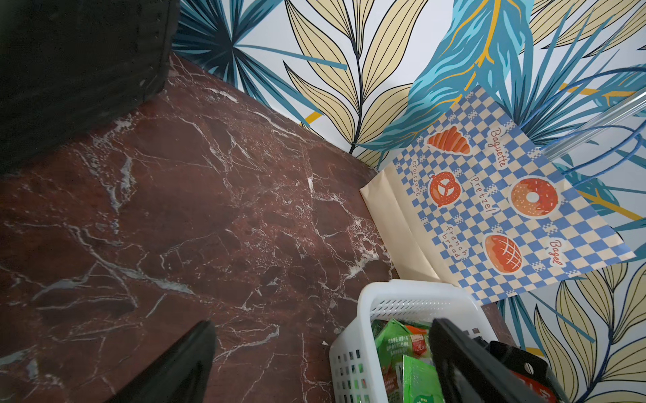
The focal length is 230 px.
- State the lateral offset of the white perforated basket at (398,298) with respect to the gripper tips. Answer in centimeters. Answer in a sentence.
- It comes to 8.4 cm right.
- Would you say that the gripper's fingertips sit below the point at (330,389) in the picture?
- No.
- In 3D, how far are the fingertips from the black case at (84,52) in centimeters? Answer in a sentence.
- Distance is 25.7 cm.
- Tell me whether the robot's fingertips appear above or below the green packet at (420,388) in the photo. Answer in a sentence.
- The robot's fingertips appear above the green packet at (420,388) in the photo.
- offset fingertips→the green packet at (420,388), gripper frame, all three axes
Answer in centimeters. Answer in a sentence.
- Move the gripper 9.0 cm right, 14.9 cm down and 5.0 cm forward.
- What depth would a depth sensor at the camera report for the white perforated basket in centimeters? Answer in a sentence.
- The depth is 25.3 cm.
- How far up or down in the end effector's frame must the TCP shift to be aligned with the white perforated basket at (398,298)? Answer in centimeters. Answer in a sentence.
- The gripper's vertical error to the white perforated basket at (398,298), expressed in its own frame, is 11.7 cm down.
